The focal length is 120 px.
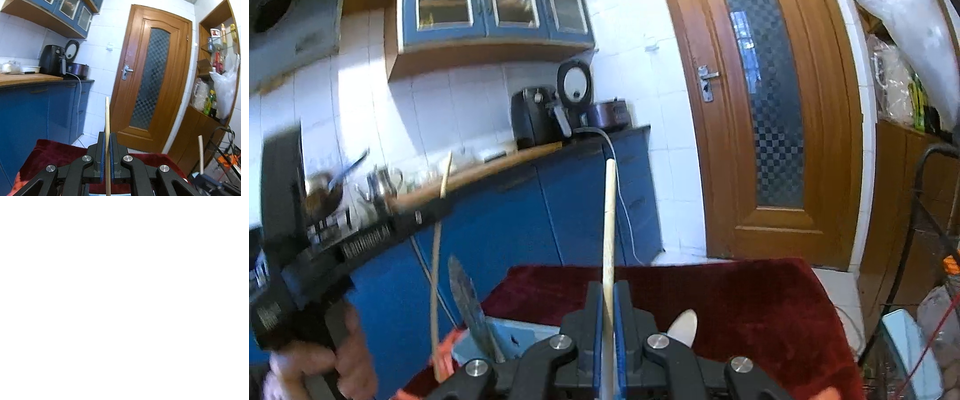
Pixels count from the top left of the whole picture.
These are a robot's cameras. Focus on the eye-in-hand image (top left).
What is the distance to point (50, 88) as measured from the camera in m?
0.671

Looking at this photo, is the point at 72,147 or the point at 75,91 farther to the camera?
the point at 75,91

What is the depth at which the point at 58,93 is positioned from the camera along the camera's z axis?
0.785 metres

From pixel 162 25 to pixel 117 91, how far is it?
1043mm

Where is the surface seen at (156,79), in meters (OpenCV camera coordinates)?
(0.426, -0.222, 1.333)

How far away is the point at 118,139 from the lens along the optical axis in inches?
58.09

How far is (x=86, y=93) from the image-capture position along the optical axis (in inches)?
54.00

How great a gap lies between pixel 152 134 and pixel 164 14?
160.9 cm

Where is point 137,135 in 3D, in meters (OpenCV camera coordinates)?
(0.219, 0.484, 1.450)

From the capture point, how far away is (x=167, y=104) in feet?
4.444

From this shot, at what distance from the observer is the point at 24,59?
0.785m

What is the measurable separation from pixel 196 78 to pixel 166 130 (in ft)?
2.452

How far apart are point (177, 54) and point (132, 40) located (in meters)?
0.582

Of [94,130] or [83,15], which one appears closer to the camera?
[83,15]

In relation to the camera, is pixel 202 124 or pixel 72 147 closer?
pixel 72 147

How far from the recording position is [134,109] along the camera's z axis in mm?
1412

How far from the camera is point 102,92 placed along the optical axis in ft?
4.738

